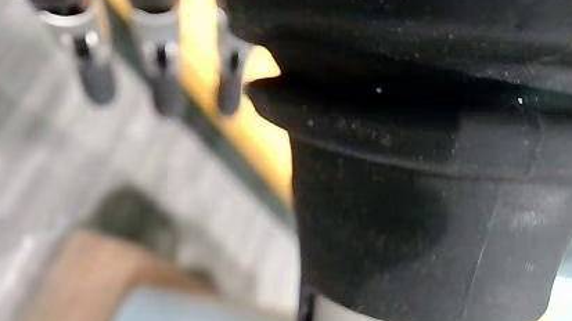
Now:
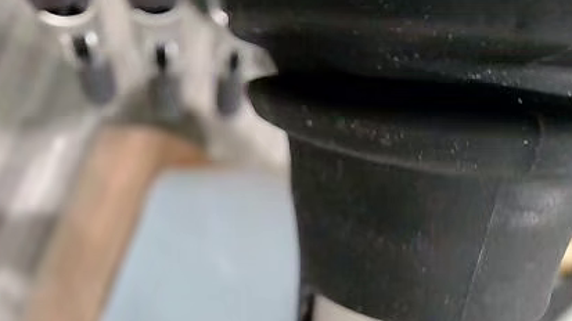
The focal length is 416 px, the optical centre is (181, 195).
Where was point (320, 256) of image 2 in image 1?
on the gripper
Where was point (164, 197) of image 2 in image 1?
out of view
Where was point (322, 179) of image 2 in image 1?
on the gripper
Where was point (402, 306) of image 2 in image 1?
on the gripper
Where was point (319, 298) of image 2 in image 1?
on the gripper
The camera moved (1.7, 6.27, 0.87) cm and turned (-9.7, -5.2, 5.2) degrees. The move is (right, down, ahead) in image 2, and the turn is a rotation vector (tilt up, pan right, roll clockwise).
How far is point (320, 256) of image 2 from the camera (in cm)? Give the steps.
Same point in image 1: it moves with the camera, so can't triangulate
Depth by eye ≈ 6.8 cm
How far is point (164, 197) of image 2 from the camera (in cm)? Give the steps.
Same point in image 1: out of view, so can't triangulate
Depth by eye ≈ 46.9 cm
